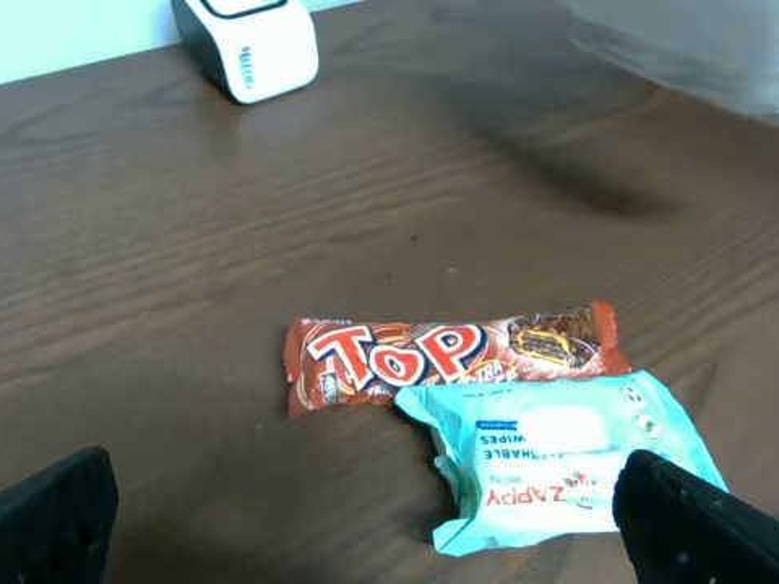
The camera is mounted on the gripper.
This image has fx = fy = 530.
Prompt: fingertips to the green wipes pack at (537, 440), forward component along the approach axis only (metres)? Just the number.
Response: 0.092

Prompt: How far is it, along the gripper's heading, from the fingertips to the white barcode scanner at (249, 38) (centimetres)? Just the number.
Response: 38.7

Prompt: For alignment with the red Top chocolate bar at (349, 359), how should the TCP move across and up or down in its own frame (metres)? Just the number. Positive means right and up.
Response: (-0.005, -0.070)

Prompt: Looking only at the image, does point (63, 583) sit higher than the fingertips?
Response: no

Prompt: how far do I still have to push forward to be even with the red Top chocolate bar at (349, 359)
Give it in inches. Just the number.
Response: 5.8

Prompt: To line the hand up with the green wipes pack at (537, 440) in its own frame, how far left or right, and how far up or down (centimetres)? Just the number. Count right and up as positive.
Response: (7.1, -7.3)

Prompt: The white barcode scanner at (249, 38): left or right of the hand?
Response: left

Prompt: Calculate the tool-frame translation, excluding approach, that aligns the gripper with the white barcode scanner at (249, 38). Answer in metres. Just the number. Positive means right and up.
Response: (-0.089, 0.071)

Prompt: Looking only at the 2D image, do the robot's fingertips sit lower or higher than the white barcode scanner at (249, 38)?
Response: lower

